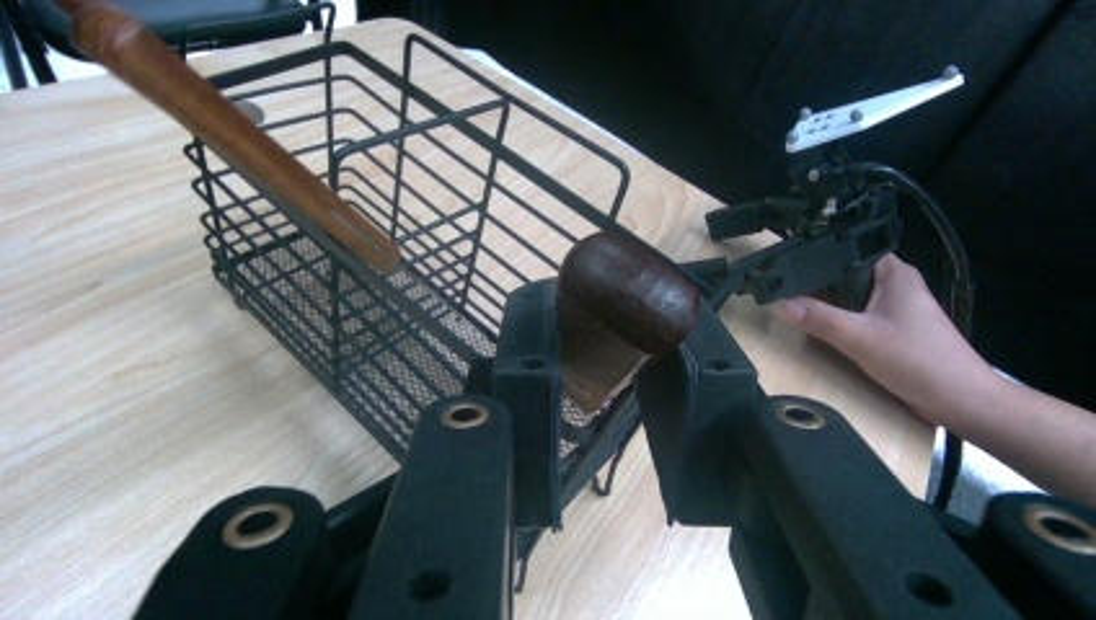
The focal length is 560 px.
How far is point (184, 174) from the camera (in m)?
0.351
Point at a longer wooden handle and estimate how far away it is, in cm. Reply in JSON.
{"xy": [115, 42], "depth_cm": 9.5}
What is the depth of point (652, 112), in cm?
135.9
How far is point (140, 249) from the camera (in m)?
0.305
